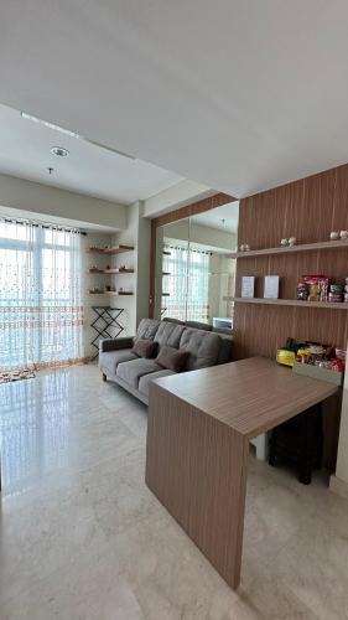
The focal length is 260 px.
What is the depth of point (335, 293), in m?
1.907
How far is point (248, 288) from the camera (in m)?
2.621
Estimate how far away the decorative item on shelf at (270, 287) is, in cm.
240.4
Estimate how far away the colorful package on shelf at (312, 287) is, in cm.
207.4
